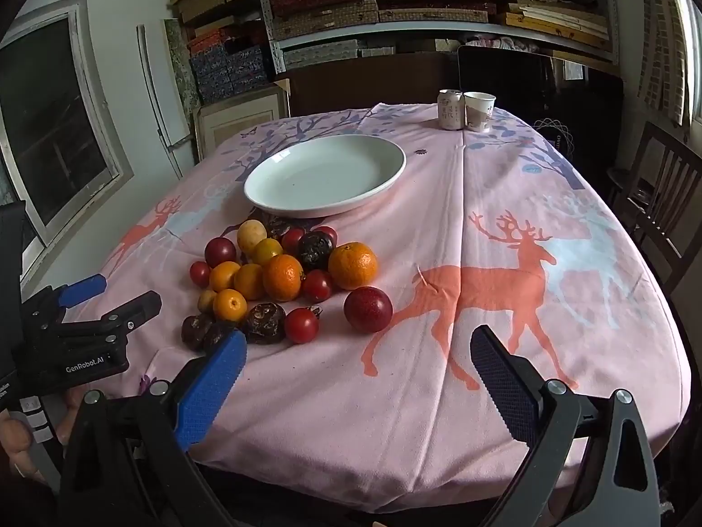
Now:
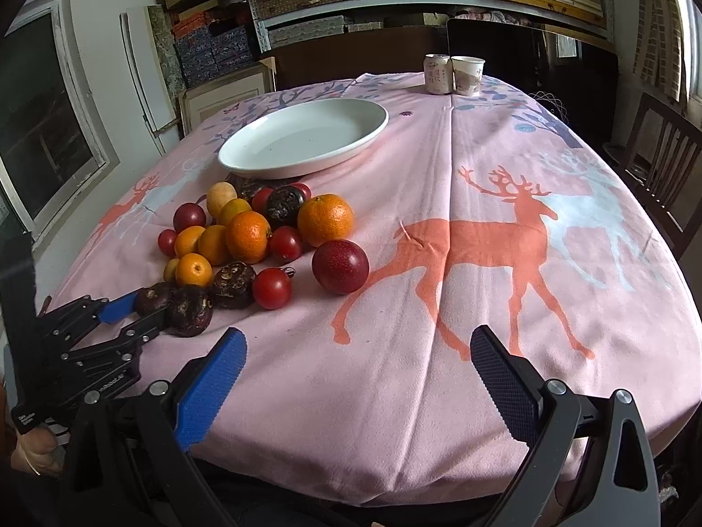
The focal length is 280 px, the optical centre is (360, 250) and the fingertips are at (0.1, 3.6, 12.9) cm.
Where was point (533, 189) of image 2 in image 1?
[536, 234]
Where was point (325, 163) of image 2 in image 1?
[348, 206]
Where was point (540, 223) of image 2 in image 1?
[540, 268]
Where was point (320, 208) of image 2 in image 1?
[350, 256]
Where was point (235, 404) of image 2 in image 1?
[280, 426]
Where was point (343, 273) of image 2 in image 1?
[371, 317]
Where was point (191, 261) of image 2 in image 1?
[228, 296]
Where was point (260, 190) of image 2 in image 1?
[289, 230]
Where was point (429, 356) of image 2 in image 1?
[441, 387]
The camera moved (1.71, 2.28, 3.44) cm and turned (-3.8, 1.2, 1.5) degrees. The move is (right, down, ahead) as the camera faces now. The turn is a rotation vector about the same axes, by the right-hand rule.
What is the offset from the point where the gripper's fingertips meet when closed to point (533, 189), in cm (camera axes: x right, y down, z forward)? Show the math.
Match in image 1: (536, 234)
Lens distortion: too large to triangulate
Depth ≈ 25.6 cm
Right of the camera ≈ 18.8 cm
Down from the camera ≈ -6.7 cm
From the fingertips = (right, down, depth) - fingertips = (18.8, -6.7, 25.6) - (0.1, 3.6, 12.9) = (18.7, -10.3, 12.7) cm
Between the fingers? no
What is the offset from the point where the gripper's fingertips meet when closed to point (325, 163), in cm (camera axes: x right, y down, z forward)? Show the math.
Match in image 1: (348, 206)
Lens distortion: too large to triangulate
Depth ≈ 30.2 cm
Right of the camera ≈ -3.9 cm
Down from the camera ≈ -9.8 cm
From the fingertips = (right, down, depth) - fingertips = (-3.9, -9.8, 30.2) - (0.1, 3.6, 12.9) = (-4.0, -13.4, 17.3) cm
Between the fingers? no
